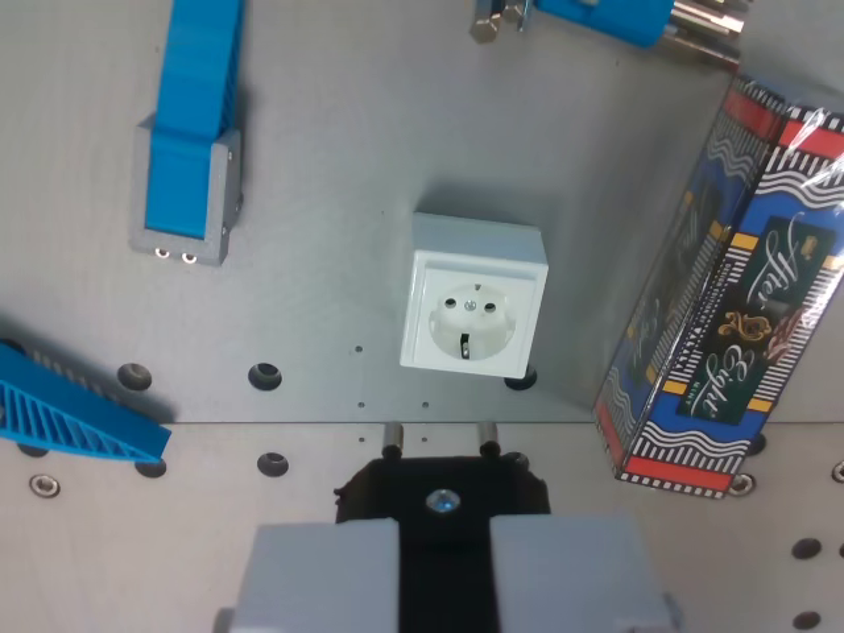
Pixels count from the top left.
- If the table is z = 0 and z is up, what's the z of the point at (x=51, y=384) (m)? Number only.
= 0.017
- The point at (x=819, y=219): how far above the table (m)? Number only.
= 0.056
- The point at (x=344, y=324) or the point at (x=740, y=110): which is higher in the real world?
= point at (x=740, y=110)
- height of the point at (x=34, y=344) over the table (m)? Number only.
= 0.000
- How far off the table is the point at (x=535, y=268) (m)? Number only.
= 0.047
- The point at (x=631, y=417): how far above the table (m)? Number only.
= 0.051
